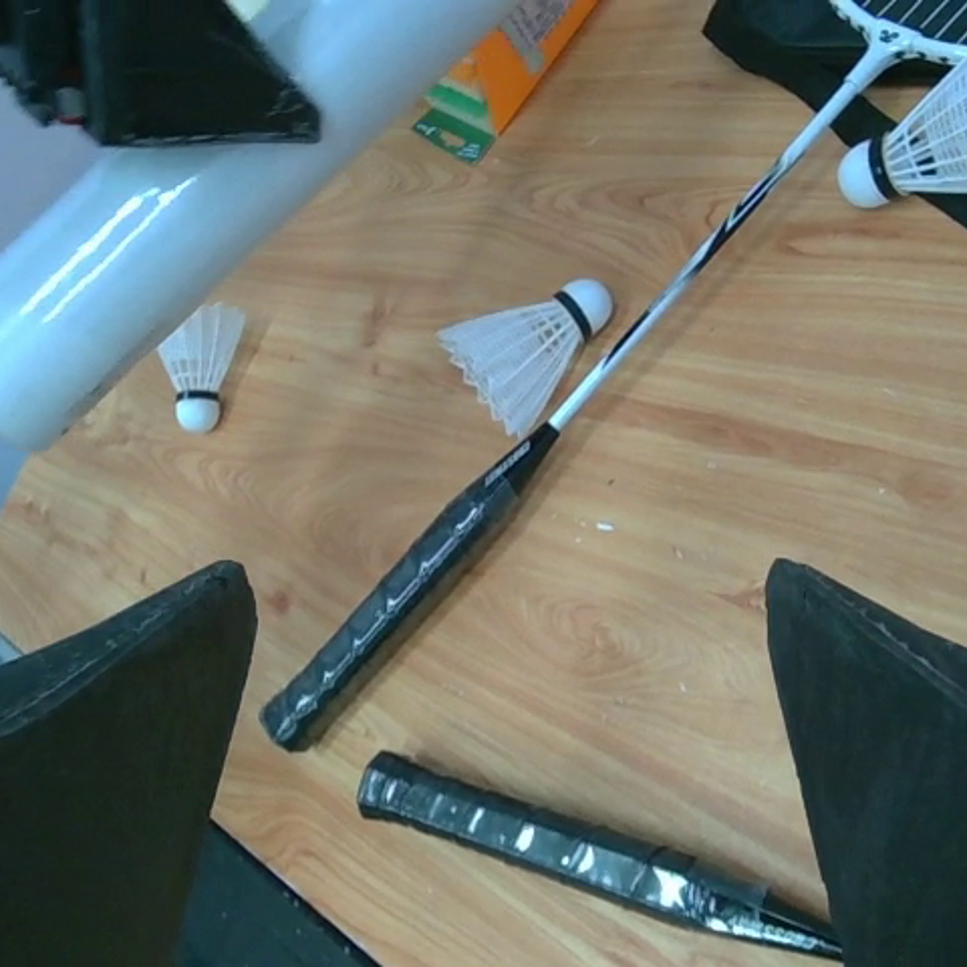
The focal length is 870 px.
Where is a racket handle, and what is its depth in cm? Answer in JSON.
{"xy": [297, 714], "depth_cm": 41.3}
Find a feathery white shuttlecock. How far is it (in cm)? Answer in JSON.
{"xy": [510, 347], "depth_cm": 38.8}
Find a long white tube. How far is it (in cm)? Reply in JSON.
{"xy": [154, 226], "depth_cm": 31.4}
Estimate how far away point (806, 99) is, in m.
0.40
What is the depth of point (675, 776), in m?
0.33
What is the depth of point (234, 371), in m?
0.57
